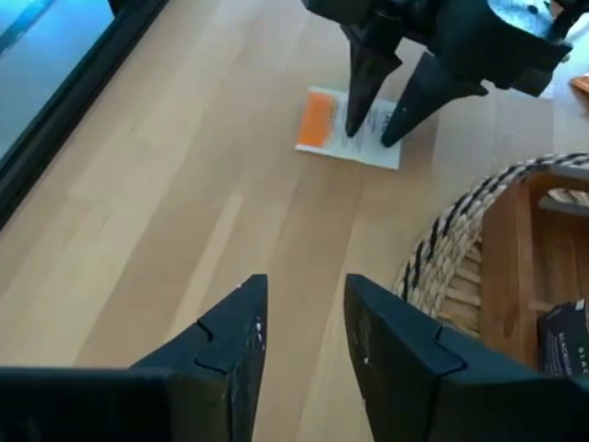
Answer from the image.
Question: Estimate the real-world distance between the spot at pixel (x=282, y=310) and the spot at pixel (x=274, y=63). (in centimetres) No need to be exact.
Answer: I'd say 23 centimetres.

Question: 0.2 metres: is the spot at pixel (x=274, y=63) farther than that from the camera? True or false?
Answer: True

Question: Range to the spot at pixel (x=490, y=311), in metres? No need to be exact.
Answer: Its depth is about 0.25 metres.

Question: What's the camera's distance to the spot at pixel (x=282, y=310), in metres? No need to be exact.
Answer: I'd estimate 0.25 metres.

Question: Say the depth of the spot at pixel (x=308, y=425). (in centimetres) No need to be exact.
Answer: Around 22 centimetres.

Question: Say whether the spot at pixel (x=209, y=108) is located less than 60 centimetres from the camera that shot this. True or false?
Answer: True

